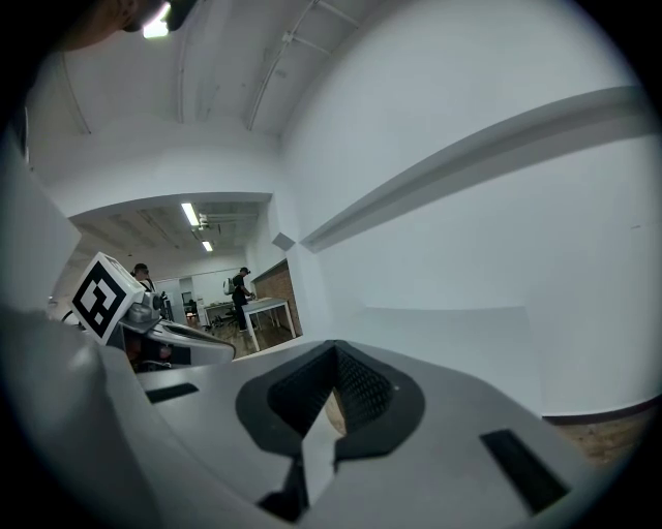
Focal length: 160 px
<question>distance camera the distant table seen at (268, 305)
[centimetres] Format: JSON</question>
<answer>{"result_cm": 276.5}</answer>
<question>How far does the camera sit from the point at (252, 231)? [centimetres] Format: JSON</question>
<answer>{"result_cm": 430.6}</answer>
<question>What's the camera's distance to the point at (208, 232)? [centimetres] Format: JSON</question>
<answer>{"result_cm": 383.0}</answer>
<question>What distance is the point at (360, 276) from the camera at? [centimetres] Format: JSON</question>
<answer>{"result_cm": 121.6}</answer>
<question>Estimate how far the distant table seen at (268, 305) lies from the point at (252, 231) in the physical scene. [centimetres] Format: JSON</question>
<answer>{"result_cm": 261.5}</answer>
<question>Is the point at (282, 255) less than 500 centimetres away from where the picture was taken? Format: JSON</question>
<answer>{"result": true}</answer>
